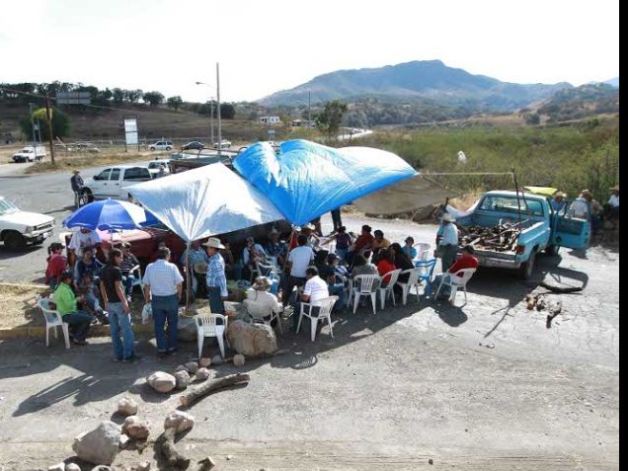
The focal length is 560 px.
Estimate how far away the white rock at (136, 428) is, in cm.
586.3
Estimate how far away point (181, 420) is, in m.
6.094
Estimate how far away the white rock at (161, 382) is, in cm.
703.1
